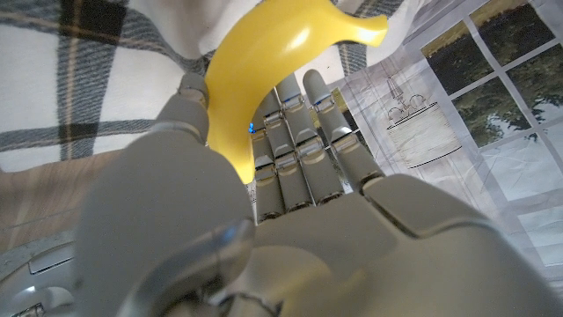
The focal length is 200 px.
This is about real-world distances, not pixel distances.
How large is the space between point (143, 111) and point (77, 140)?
0.092 metres

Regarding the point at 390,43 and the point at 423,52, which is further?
the point at 423,52

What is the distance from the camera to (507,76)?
1.289 ft

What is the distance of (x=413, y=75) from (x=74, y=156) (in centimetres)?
68.1

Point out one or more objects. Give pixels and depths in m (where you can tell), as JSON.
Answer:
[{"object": "banana", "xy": [274, 61]}, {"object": "scarf", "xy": [79, 71], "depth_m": 0.188}]

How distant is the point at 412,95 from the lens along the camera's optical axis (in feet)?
1.555

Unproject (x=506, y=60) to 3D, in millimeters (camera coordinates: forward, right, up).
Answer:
(392, 458, 189)

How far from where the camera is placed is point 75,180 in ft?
1.244

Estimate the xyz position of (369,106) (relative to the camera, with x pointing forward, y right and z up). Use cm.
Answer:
(52.3, 24.5, 14.0)

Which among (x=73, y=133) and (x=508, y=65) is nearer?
(x=73, y=133)

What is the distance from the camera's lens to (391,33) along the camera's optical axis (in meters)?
0.296

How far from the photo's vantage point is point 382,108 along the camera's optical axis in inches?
20.06

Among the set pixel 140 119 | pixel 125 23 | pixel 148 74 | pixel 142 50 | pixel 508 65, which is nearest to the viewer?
pixel 125 23

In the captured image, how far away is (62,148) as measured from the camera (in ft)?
0.871

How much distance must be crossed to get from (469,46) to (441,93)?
0.095 meters

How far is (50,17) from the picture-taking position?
0.141m

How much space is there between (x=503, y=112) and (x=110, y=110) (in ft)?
2.287

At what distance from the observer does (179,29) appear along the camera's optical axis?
16.7 centimetres
